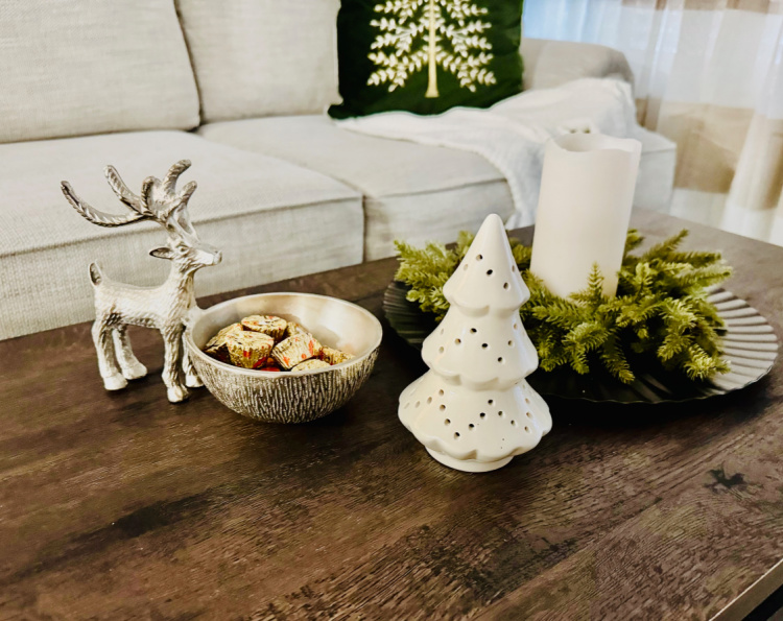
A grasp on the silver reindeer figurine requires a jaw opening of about 4 inches.
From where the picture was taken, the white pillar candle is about 33 inches away.
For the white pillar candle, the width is 3 inches.
